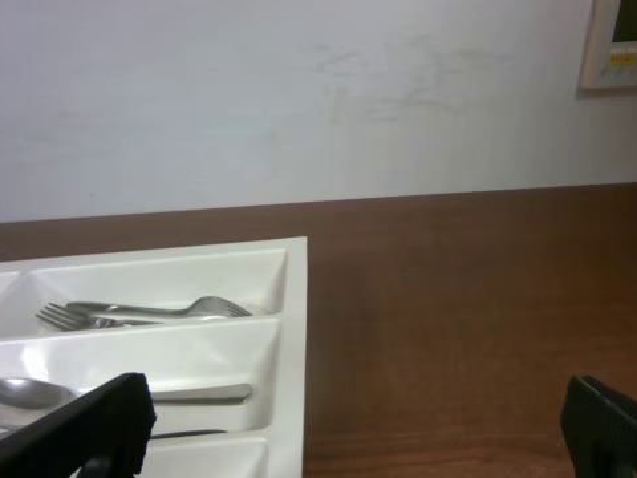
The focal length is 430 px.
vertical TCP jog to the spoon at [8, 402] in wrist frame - 15.7 cm down.
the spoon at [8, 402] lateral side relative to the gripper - Left.
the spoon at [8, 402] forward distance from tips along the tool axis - 14.9 cm.
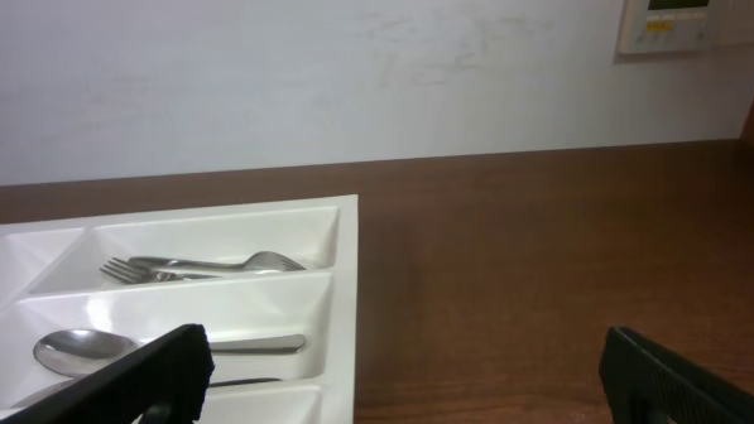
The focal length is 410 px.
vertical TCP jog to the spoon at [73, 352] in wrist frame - 15.7 cm down.
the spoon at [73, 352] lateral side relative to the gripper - Left.
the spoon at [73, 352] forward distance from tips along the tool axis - 14.9 cm.
